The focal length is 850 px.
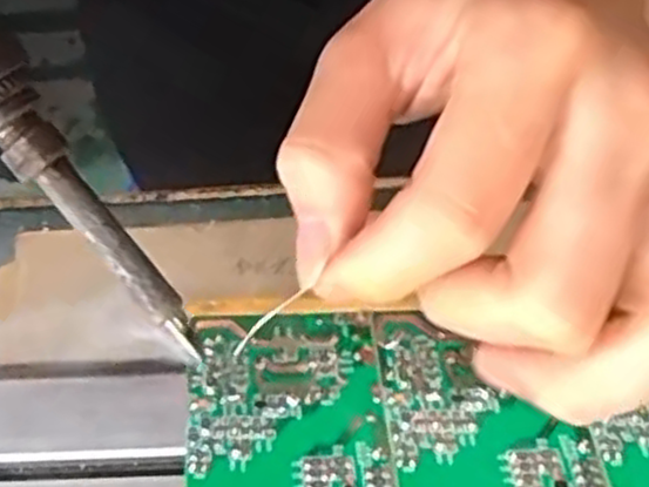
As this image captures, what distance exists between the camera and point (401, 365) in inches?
8.03

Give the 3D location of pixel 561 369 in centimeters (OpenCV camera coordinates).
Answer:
(4.5, 2.3, 17.6)

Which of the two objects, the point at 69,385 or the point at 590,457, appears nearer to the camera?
the point at 590,457

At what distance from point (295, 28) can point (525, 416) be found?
1.183 ft

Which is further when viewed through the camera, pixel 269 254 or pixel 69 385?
pixel 269 254

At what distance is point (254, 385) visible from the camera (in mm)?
198

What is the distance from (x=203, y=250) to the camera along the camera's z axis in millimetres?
320

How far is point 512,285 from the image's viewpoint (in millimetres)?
167

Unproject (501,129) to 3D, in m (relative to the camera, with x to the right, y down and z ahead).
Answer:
(0.034, -0.022, 0.165)

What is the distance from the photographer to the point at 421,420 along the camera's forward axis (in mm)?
197

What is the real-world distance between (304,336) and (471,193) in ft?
0.202

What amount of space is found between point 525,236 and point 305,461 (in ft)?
0.218

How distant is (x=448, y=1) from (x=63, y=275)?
19.3 cm

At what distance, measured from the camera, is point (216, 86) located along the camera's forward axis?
0.518 metres

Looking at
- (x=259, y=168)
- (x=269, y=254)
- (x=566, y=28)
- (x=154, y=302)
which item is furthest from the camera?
(x=259, y=168)

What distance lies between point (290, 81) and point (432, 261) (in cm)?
36.3

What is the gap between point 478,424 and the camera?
0.197m

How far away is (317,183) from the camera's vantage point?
0.628ft

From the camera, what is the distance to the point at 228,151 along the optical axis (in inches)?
20.60

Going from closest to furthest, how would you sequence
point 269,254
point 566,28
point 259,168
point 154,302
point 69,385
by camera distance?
point 566,28 < point 154,302 < point 69,385 < point 269,254 < point 259,168

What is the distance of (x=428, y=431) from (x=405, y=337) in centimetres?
2.3

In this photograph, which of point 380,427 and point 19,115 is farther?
point 380,427

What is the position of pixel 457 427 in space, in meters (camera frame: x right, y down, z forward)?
(0.028, 0.039, 0.197)
